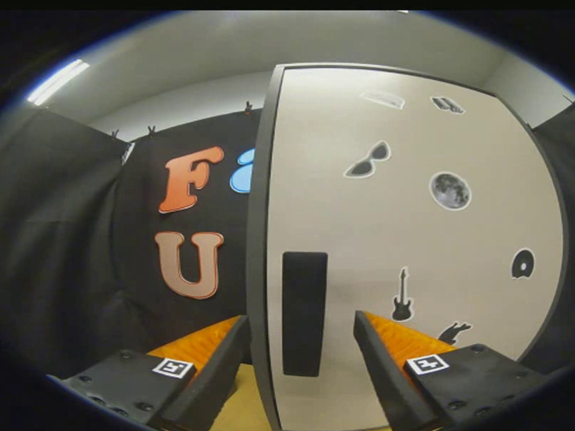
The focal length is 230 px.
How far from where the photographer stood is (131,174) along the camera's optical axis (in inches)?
39.11

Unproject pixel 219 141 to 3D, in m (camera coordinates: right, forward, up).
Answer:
(-0.285, 0.912, 0.360)

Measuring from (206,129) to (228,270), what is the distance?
0.723 metres

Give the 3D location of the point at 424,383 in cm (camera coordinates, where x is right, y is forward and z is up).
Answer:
(4.8, 5.0, -6.7)

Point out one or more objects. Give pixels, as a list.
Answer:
- yellow wooden tabletop (246, 422)
- white cabinet door (411, 243)

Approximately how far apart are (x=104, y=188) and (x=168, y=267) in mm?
634

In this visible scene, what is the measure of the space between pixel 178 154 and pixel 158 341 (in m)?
0.932

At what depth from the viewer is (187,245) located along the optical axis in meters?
0.796

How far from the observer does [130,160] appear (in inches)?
41.14

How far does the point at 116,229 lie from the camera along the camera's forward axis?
88.0 cm

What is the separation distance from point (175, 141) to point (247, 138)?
0.405 metres

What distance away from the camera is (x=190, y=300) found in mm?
743

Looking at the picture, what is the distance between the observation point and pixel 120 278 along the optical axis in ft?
2.632

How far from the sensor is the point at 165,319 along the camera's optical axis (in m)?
0.750

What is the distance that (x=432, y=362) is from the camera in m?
0.062
